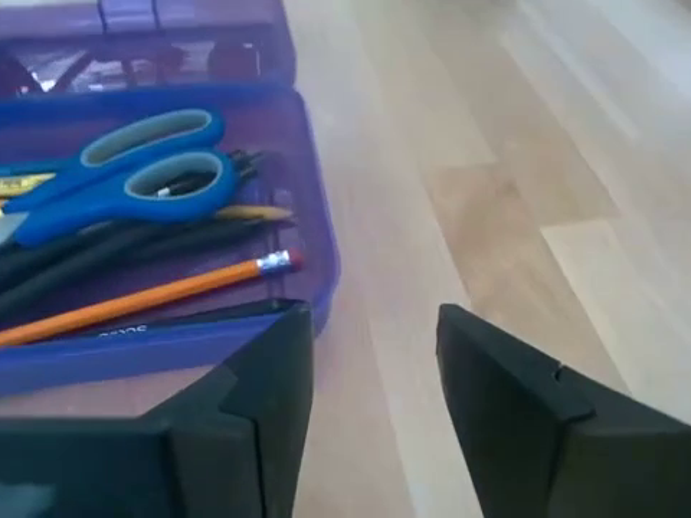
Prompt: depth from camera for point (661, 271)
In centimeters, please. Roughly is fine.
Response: 22 centimeters

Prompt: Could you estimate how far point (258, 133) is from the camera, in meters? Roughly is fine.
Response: 0.27 meters

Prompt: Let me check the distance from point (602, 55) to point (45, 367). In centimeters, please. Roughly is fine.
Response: 38 centimeters

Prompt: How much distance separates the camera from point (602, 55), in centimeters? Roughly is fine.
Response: 33 centimeters

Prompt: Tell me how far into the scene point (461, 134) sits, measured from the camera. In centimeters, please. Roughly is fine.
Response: 27 centimeters

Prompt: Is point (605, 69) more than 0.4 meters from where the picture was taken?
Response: no

